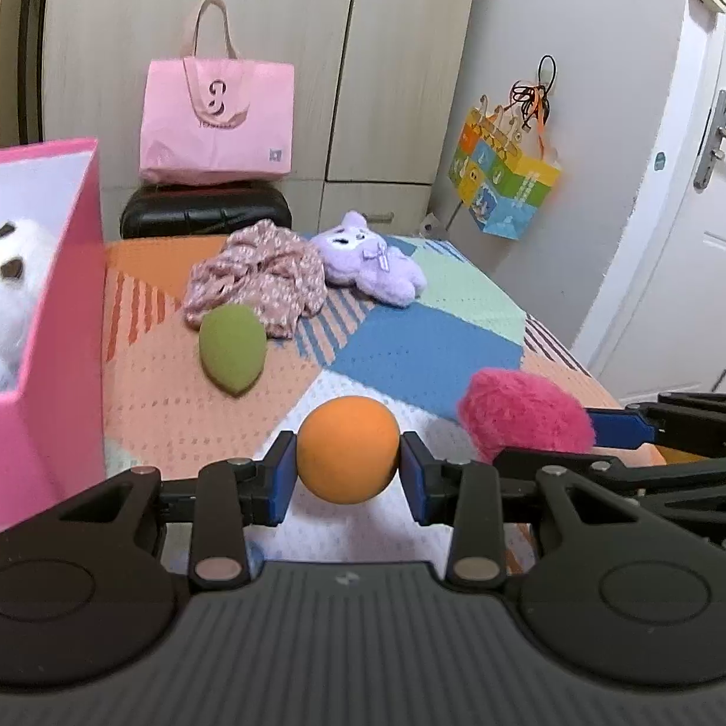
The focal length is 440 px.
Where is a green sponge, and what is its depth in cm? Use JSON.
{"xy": [233, 340], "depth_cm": 24.2}
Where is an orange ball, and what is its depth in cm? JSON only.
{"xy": [347, 442], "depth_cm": 13.4}
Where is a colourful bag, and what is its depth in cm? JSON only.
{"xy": [501, 184], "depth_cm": 81.6}
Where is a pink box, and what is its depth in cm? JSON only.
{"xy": [16, 474], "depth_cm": 8.9}
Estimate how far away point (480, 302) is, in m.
0.389
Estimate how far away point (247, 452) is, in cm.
21.7
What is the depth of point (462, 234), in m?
1.162
